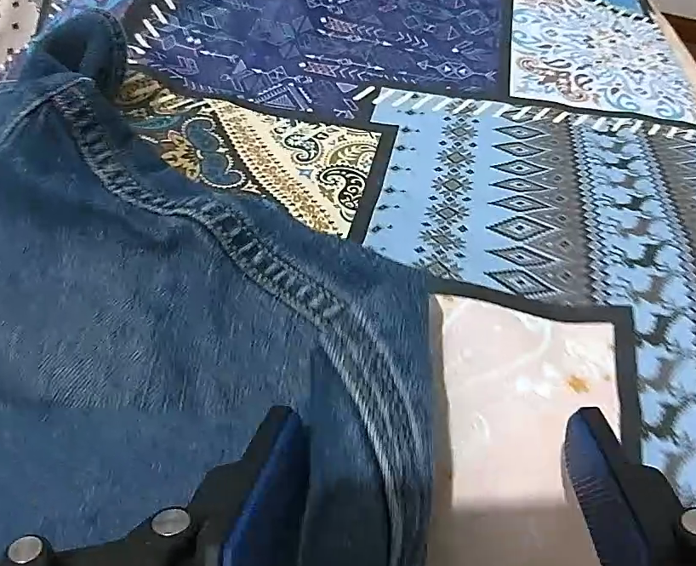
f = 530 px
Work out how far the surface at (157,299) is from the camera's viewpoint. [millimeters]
149 millimeters
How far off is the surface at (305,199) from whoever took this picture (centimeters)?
20.7 centimeters
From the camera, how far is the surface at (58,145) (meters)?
0.162 meters
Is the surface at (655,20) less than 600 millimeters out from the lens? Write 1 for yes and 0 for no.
1
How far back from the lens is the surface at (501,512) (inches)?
4.9 inches
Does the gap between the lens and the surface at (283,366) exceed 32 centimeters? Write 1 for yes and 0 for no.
0
